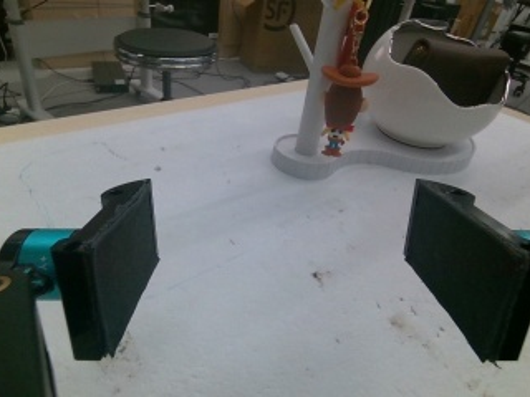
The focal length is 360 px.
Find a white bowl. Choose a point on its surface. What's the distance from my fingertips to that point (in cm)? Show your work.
Where the fingertips would meet: pixel (280, 222), depth ≈ 11.4 cm
White bowl: pixel (414, 113), depth ≈ 32.7 cm
Forward = object depth − fingertip depth = 32.7 − 11.4 = 21.3 cm
Right of the fingertips ≈ 14.0 cm
Down from the fingertips ≈ -8.5 cm
Distance = √(forward² + right² + down²) = √(21.3² + 14.0² + (-8.5)²) = 26.9 cm
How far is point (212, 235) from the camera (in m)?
0.239
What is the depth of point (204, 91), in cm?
214.8
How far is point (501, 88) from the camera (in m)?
0.345
